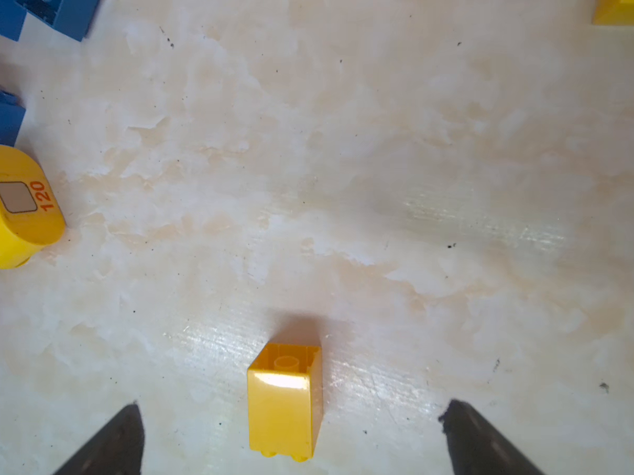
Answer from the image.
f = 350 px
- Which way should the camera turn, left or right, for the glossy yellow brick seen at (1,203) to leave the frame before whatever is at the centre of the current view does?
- right
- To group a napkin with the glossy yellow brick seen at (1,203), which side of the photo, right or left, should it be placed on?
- left
